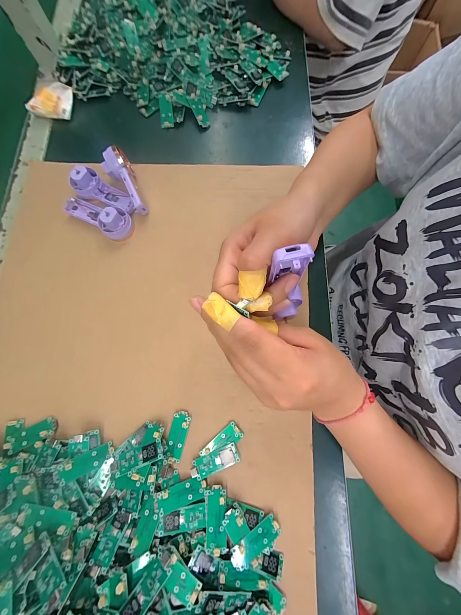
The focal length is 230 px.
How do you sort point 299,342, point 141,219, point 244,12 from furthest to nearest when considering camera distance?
point 244,12
point 141,219
point 299,342

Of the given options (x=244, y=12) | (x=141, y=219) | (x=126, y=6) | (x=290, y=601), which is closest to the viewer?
(x=290, y=601)

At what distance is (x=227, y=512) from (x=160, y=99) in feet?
1.768

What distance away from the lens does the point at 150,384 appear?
0.861 feet

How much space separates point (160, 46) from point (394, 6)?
451 millimetres

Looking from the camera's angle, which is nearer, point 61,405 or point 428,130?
point 428,130

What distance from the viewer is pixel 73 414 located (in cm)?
25.8

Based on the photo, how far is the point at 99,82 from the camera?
36.2 centimetres

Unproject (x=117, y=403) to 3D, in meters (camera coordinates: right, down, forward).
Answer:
(-0.129, 0.110, 0.261)

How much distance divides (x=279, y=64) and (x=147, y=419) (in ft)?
1.808

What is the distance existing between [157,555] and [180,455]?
3.02 inches

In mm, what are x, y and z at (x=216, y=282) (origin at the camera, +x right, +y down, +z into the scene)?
(-10, -18, 167)

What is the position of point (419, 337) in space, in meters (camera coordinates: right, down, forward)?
(0.150, 0.024, 0.180)

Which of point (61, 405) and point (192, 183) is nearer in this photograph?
point (61, 405)

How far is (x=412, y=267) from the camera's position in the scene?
7.82 inches

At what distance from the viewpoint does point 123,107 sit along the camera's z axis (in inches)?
14.04

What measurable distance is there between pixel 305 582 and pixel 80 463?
24.5 cm

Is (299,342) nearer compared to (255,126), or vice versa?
(299,342)

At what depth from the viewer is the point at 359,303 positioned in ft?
0.938

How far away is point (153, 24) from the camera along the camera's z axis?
0.351 metres

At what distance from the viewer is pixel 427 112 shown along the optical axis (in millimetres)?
207

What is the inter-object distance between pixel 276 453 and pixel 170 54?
55.9cm

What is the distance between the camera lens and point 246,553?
0.695 ft
